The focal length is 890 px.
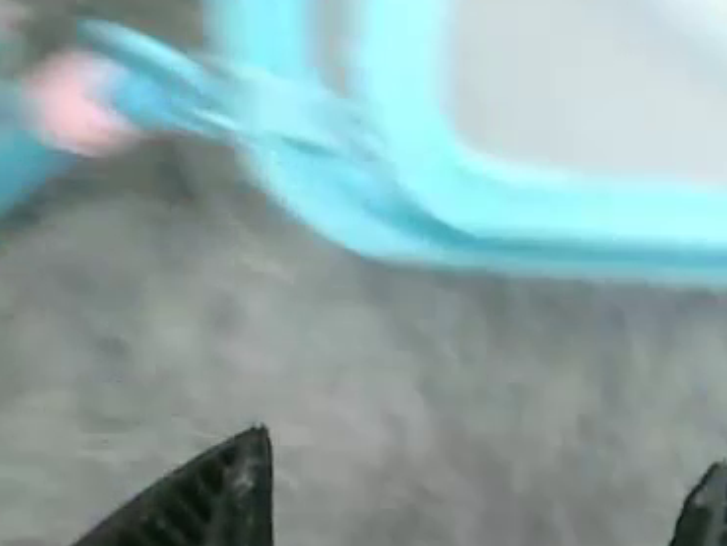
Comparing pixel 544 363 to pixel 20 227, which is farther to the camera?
pixel 544 363

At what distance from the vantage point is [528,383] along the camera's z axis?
0.242 meters

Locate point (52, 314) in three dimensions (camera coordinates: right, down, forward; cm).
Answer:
(-7.1, 0.9, 20.0)

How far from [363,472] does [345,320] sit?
0.039 m

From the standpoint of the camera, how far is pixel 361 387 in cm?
22.4

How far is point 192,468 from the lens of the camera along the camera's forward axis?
4.71 inches

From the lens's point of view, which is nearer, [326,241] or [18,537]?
[18,537]

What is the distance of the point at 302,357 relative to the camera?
0.219m

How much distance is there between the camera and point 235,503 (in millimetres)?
118

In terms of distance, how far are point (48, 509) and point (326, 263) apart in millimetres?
87

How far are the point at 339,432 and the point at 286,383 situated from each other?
0.062 ft

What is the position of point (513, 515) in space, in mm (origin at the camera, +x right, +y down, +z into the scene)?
(40, 66, 238)

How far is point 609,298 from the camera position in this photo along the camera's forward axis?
252 mm

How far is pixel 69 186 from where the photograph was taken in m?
0.203

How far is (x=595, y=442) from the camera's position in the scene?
0.815 feet

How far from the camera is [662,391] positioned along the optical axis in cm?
25.7

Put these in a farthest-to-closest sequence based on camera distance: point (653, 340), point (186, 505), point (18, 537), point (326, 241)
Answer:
1. point (653, 340)
2. point (326, 241)
3. point (18, 537)
4. point (186, 505)

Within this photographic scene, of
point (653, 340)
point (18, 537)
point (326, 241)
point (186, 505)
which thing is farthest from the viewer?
point (653, 340)

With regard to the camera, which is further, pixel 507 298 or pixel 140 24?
pixel 507 298

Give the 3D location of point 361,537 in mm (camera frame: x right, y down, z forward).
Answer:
(0, 67, 221)

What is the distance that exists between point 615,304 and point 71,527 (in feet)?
0.511

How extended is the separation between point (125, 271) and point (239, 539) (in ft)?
0.336

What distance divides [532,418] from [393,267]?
0.058 m
